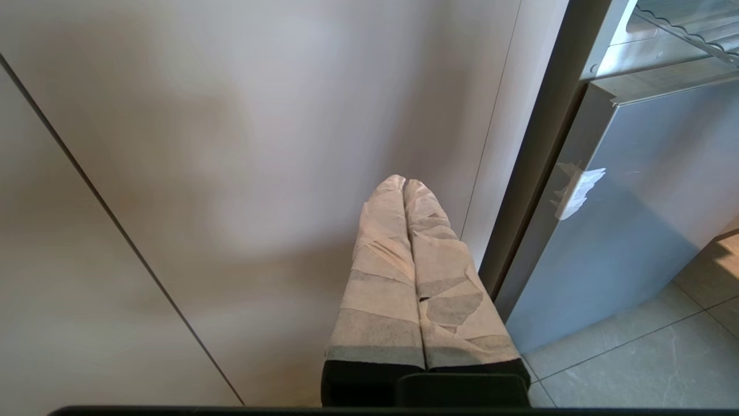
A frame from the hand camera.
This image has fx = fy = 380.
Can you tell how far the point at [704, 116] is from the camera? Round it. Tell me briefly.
52 cm from the camera.
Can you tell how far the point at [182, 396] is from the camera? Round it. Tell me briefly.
71 cm from the camera.
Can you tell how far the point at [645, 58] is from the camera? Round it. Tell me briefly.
49 cm from the camera.
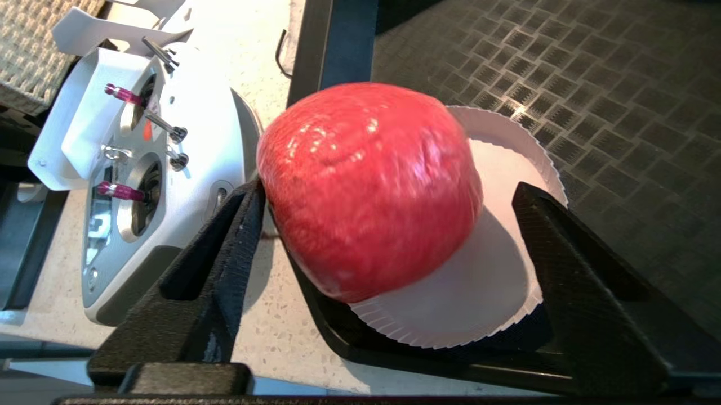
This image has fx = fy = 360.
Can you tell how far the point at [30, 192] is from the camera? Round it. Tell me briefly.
47 cm from the camera.
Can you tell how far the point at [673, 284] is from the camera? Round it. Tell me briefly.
14 cm from the camera.
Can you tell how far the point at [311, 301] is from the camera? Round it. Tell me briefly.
19 cm from the camera.
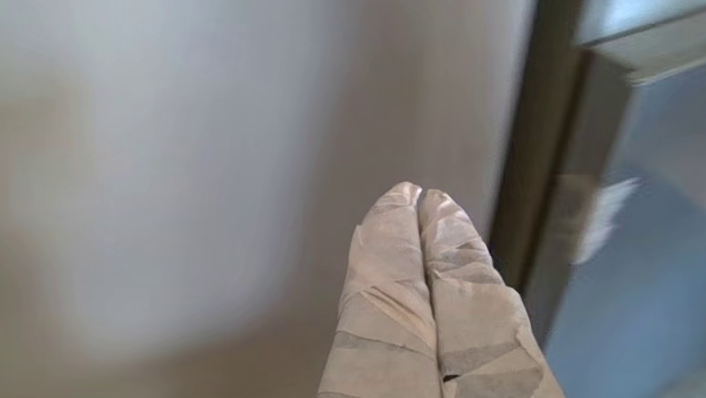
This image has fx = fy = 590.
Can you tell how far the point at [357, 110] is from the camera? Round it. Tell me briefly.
43 cm from the camera.
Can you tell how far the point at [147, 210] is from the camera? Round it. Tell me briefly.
39 cm from the camera.
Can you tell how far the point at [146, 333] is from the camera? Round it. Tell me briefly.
45 cm from the camera.
